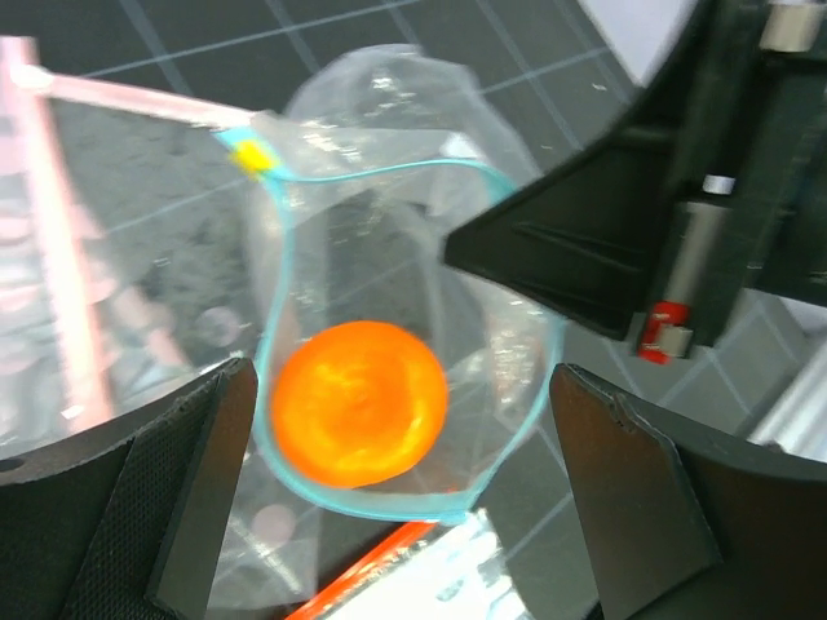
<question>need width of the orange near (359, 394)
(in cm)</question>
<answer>Approx. 8.0 cm.</answer>
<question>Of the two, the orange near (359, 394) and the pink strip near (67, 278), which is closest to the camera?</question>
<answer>The orange.</answer>
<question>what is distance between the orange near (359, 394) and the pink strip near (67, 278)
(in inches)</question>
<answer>Approx. 7.1 in.</answer>
